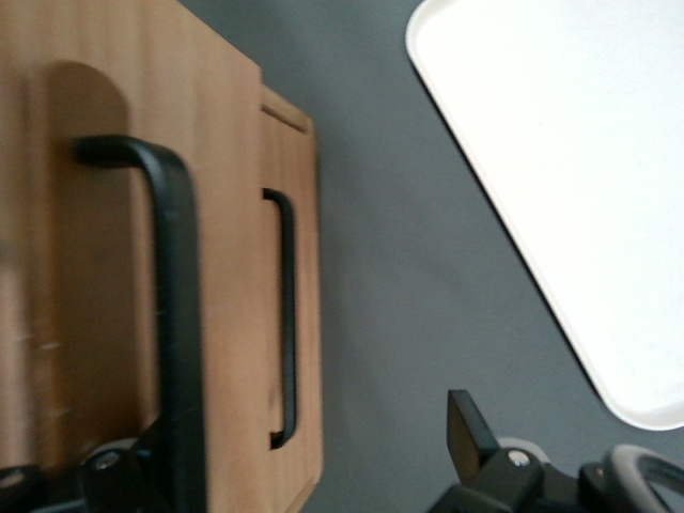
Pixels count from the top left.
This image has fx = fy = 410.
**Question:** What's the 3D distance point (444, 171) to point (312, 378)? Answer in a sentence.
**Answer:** Point (444, 171) and point (312, 378) are 21.6 cm apart.

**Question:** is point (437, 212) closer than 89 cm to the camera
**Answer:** yes

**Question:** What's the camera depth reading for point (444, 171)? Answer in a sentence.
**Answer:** The camera is separated from point (444, 171) by 35.7 cm.

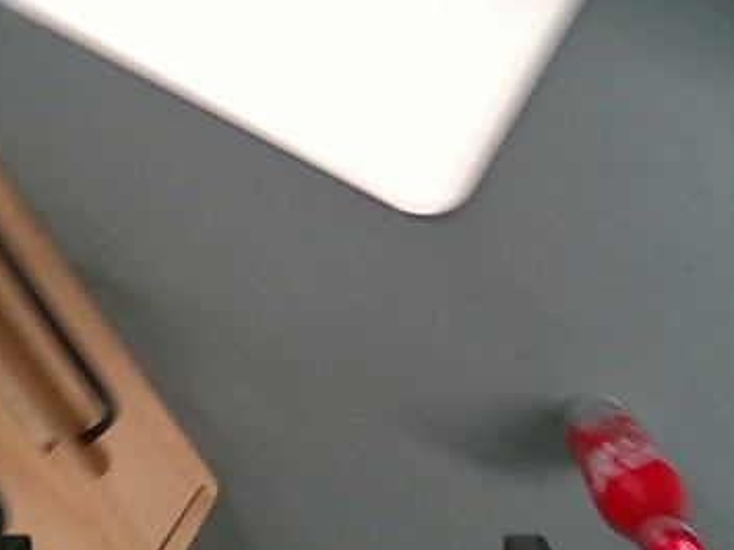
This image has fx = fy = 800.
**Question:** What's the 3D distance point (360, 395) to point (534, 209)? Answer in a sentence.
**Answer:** Point (360, 395) and point (534, 209) are 18.8 cm apart.

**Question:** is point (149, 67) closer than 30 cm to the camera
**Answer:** no

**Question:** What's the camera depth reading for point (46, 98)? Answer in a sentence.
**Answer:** The camera is separated from point (46, 98) by 58.2 cm.

